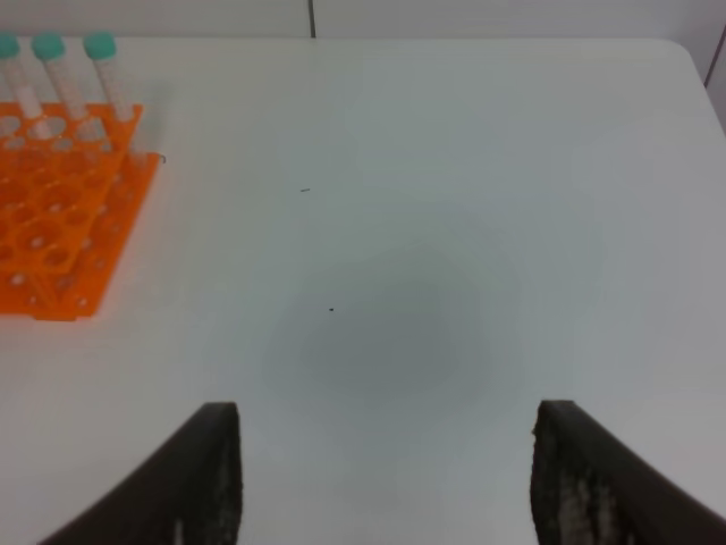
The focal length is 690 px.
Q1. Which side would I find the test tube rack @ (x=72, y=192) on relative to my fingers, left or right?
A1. left

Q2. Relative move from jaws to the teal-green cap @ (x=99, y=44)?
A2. 17.1cm left; 3.4cm up; 40.4cm forward

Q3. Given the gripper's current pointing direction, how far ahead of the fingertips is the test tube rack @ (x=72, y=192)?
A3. ~35.2cm

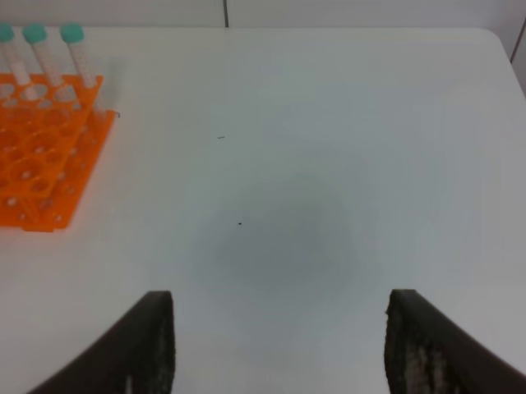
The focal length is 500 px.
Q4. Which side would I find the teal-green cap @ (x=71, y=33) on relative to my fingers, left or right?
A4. left

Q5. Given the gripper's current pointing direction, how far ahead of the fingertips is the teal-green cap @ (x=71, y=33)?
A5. ~40.3cm

